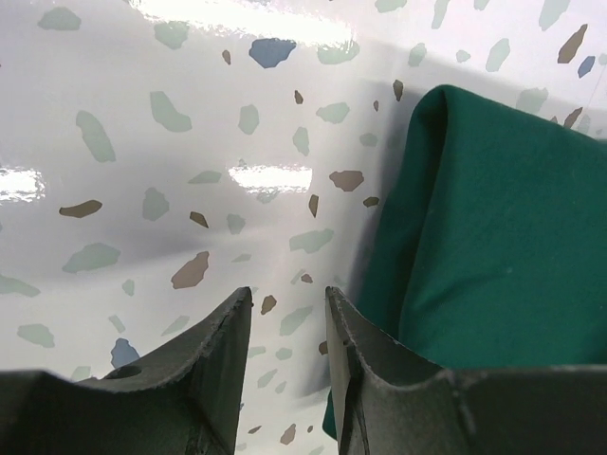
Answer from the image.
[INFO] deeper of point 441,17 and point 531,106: point 531,106
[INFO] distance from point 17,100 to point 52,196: 3.4 cm
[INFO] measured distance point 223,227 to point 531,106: 20.5 cm
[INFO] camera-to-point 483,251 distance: 18.5 cm
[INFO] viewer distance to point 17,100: 11.8 cm
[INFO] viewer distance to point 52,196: 13.4 cm
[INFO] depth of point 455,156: 16.6 cm
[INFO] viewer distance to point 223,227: 17.1 cm
